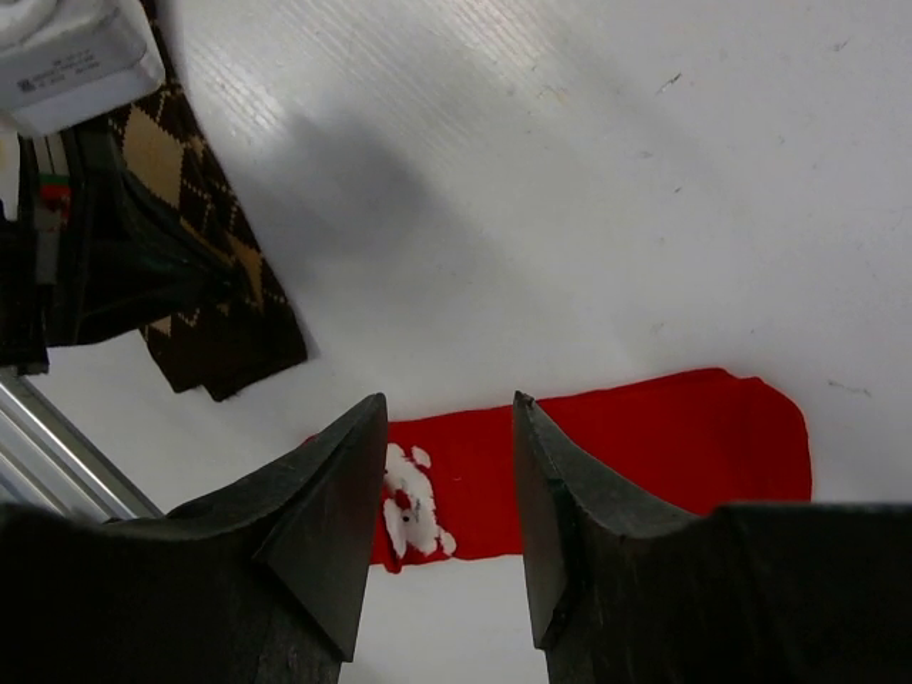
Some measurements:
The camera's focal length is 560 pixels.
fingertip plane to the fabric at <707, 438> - 0.045 m
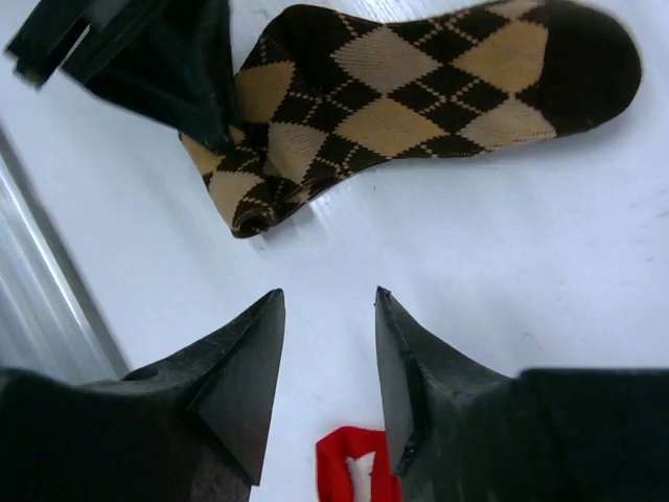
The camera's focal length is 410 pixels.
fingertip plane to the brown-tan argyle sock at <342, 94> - 0.130 m
